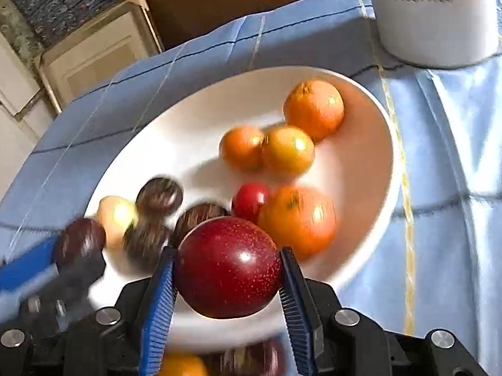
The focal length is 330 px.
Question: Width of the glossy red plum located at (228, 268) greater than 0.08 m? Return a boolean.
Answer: false

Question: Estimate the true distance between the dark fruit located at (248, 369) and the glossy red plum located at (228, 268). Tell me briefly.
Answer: Straight line: 0.084 m.

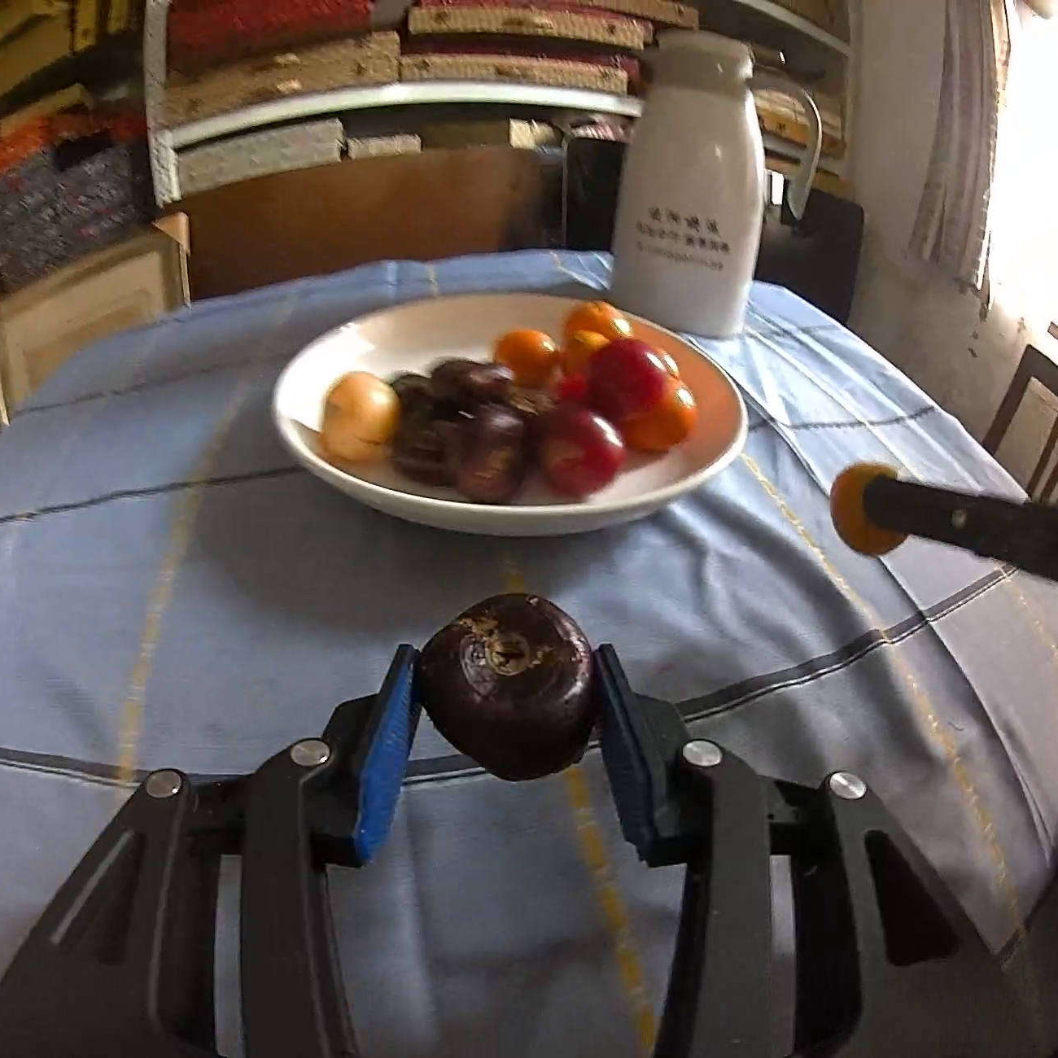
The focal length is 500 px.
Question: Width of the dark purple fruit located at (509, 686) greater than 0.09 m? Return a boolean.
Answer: false

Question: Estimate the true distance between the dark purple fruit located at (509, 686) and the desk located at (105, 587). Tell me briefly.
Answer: Straight line: 0.212 m.

